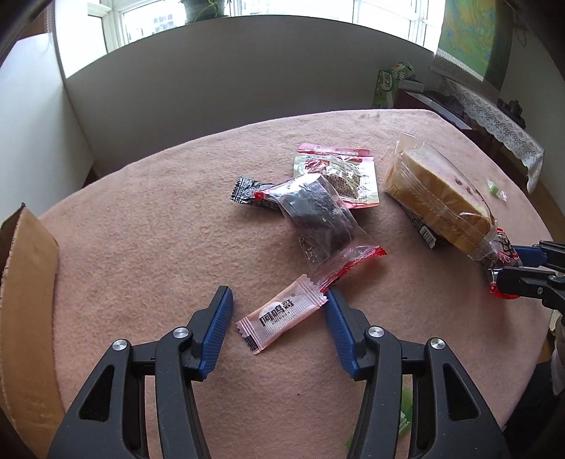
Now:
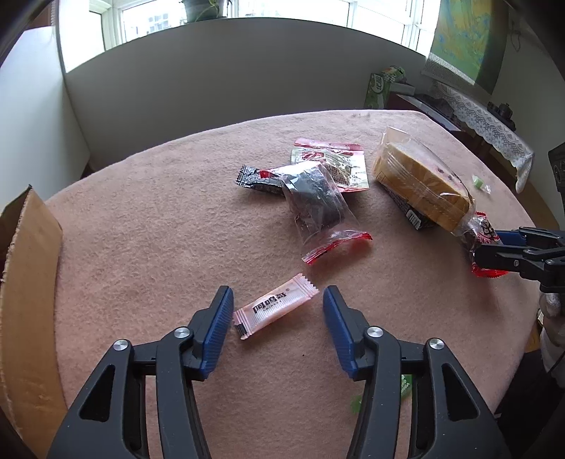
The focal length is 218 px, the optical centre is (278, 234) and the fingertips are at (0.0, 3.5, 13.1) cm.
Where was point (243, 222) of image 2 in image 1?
[239, 243]
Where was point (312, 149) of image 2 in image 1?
[317, 156]
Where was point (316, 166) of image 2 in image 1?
[317, 180]
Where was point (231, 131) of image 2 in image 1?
[230, 137]
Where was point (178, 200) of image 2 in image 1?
[171, 217]
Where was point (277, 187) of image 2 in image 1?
[276, 204]
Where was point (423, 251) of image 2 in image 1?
[437, 273]
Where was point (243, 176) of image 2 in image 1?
[240, 190]
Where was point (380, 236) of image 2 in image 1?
[390, 257]
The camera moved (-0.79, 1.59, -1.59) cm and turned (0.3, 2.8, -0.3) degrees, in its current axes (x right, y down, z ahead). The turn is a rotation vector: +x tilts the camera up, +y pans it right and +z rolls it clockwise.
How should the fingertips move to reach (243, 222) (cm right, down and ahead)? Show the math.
Match in image 1: (239, 243)
Lens distortion: small
Without the rotation = (239, 243) rotated by (-0.3, -2.8, 0.3) degrees = (228, 244)
Parallax in y = 244 - 222 = 22 px
Pixels from centre = 244 - 234 = 10 px
Depth = (focal length · move down - pixels from centre · move ahead) / parallax = (218 · 1.59 - 10 · (-1.59)) / 22 = (346.62 - (-15.9)) / 22 = 362.52 / 22 = 16.5 cm
Right of the camera = (x - centre x) · depth / focal length = (243 - 278) · 16.5 / 218 = -2.6 cm
Down from the camera = (y - centre y) · depth / focal length = (222 - 234) · 16.5 / 218 = -0.9 cm
Offset = (right, down, depth) - fingertips = (-2.6, -0.9, 16.5) - (0.0, 3.5, 13.1) = (-2.6, -4.4, 3.4) cm
Between the fingers? no
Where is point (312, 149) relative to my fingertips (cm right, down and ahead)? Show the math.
Match in image 1: (317, 156)
Lens distortion: small
Without the rotation = (317, 156) rotated by (-0.3, -2.8, 0.3) degrees = (306, 158)
Parallax in y = 158 - 149 = 9 px, too small to triangulate
Depth ≈ 21.5 cm
Right of the camera ≈ 3.6 cm
Down from the camera ≈ -9.0 cm
Offset = (right, down, depth) - fingertips = (3.6, -9.0, 21.5) - (0.0, 3.5, 13.1) = (3.6, -12.5, 8.4) cm
Between the fingers? no
